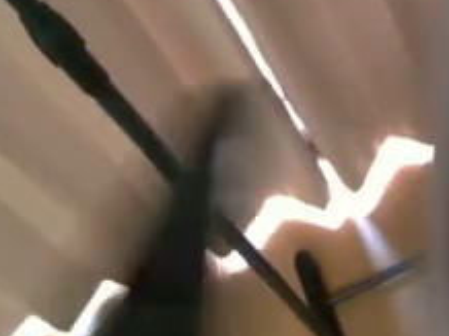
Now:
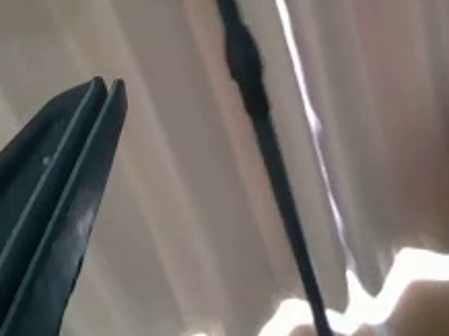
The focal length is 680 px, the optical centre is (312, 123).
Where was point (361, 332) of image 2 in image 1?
[345, 226]
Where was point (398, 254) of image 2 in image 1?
[382, 145]
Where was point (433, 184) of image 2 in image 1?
[401, 76]
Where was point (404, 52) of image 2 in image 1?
out of view
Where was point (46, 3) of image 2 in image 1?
out of view
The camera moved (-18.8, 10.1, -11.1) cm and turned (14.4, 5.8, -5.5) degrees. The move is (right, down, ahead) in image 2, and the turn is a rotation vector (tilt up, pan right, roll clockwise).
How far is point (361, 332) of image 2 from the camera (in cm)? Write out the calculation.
Match in image 1: (345, 226)
Lens distortion: small
Corrected for the turn = (345, 226) rotated by (-14.4, -5.8, 5.5) degrees = (256, 411)
Shift in x = 256 - 361 = -105 px
Pixels from centre = 256 - 312 = -56 px
Depth = (focal length · move right - pixels from centre · move ahead) / shift = (680 · (-18.8) - (-56) · (-11.1)) / (-105) = (-12784 - 621.6) / (-105) = -13405.6 / (-105) = 127.7 cm
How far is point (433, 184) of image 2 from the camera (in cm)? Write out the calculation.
Match in image 1: (401, 76)
Lens distortion: small
Corrected for the turn = (401, 76) rotated by (-14.4, -5.8, 5.5) degrees = (328, 253)
Shift in x = 328 - 433 = -105 px
Pixels from centre = 328 - 312 = 16 px
Depth = (focal length · move right - pixels from centre · move ahead) / shift = (680 · (-18.8) - 16 · (-11.1)) / (-105) = (-12784 - (-177.6)) / (-105) = -12606.4 / (-105) = 120.1 cm
